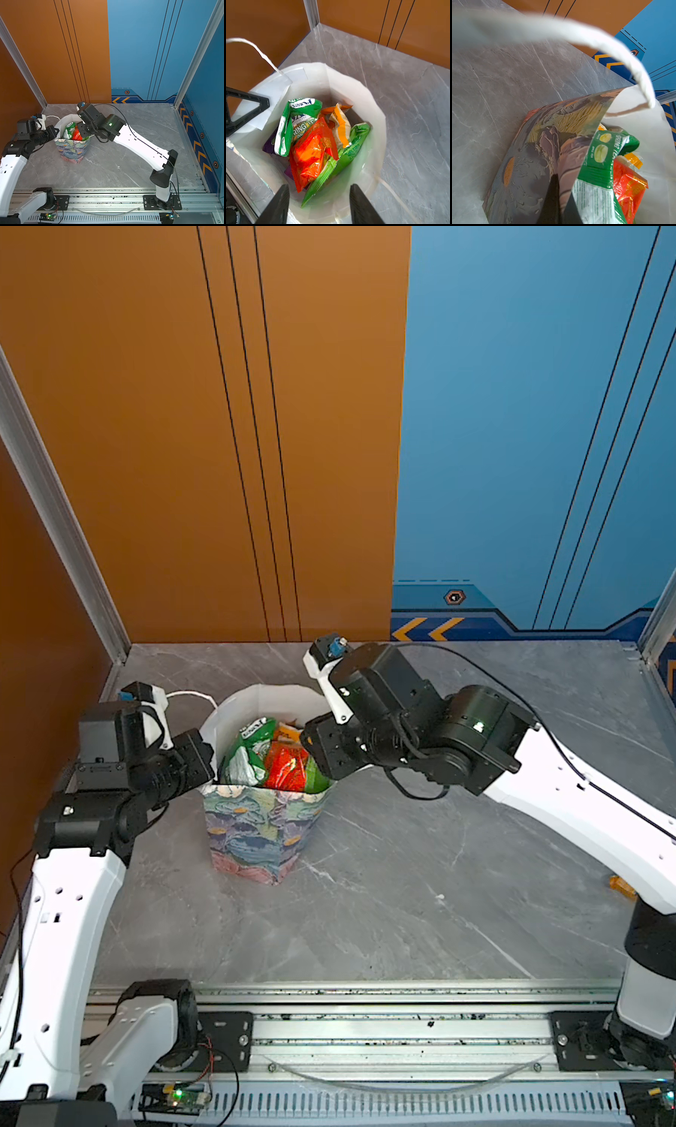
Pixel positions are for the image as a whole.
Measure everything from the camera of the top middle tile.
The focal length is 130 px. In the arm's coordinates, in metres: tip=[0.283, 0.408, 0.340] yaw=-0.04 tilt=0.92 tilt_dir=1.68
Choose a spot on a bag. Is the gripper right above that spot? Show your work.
Bag: at (379, 123)
Where the gripper would land: (341, 185)
Gap right in the image ≈ 0.068 m
Gap up in the image ≈ 0.076 m
Image right, in the arm's axes = (cos(yaw), sin(yaw)) = (cos(-0.04), sin(-0.04)) = (0.999, -0.040)
Image up, in the arm's axes = (-sin(yaw), cos(yaw)) = (0.040, 0.999)
Move = gap right · image right + gap up · image up = 0.068 · (0.999, -0.040) + 0.076 · (0.040, 0.999) = (0.071, 0.073) m
Target = tip + move = (0.283, 0.408) + (0.071, 0.073) = (0.354, 0.481) m
Distance to move = √(0.071² + 0.073²) = 0.102 m
Lined up (within 0.02 m)? 0.102 ≥ 0.02, so no
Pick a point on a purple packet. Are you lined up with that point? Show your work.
Purple packet: at (268, 146)
Where the gripper would land: (341, 185)
Gap right in the image ≈ -0.145 m
Gap up in the image ≈ 0.071 m
Image right, in the arm's axes = (cos(yaw), sin(yaw)) = (cos(-0.04), sin(-0.04)) = (0.999, -0.040)
Image up, in the arm's axes = (-sin(yaw), cos(yaw)) = (0.040, 0.999)
Move = gap right · image right + gap up · image up = -0.145 · (0.999, -0.040) + 0.071 · (0.040, 0.999) = (-0.142, 0.077) m
Target = tip + move = (0.283, 0.408) + (-0.142, 0.077) = (0.141, 0.485) m
Distance to move = √((-0.142)² + 0.077²) = 0.162 m
Lined up (within 0.02 m)? 0.162 ≥ 0.02, so no
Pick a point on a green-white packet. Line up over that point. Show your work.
Green-white packet: at (286, 126)
Where the gripper would land: (341, 185)
Gap right in the image ≈ -0.066 m
Gap up in the image ≈ 0.077 m
Image right, in the arm's axes = (cos(yaw), sin(yaw)) = (cos(-0.04), sin(-0.04)) = (0.999, -0.040)
Image up, in the arm's axes = (-sin(yaw), cos(yaw)) = (0.040, 0.999)
Move = gap right · image right + gap up · image up = -0.066 · (0.999, -0.040) + 0.077 · (0.040, 0.999) = (-0.063, 0.080) m
Target = tip + move = (0.283, 0.408) + (-0.063, 0.080) = (0.220, 0.488) m
Distance to move = √((-0.063)² + 0.080²) = 0.102 m
Already lined up (within 0.02 m)? 0.102 ≥ 0.02, so no
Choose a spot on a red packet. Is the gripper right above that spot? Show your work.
Red packet: at (310, 156)
Where the gripper would land: (341, 185)
Gap right in the image ≈ -0.036 m
Gap up in the image ≈ 0.042 m
Image right, in the arm's axes = (cos(yaw), sin(yaw)) = (cos(-0.04), sin(-0.04)) = (0.999, -0.040)
Image up, in the arm's axes = (-sin(yaw), cos(yaw)) = (0.040, 0.999)
Move = gap right · image right + gap up · image up = -0.036 · (0.999, -0.040) + 0.042 · (0.040, 0.999) = (-0.034, 0.043) m
Target = tip + move = (0.283, 0.408) + (-0.034, 0.043) = (0.249, 0.451) m
Distance to move = √((-0.034)² + 0.043²) = 0.055 m
Lined up (within 0.02 m)? 0.055 ≥ 0.02, so no
